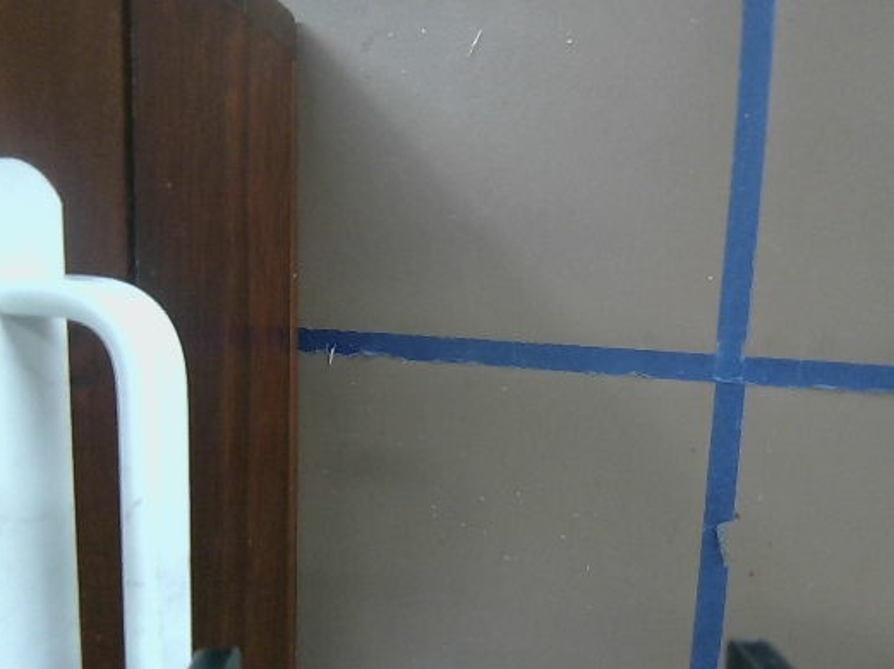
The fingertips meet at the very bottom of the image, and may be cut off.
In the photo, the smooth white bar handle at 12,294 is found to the left of the gripper.
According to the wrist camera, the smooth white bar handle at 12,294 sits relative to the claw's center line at 7.4 centimeters up.
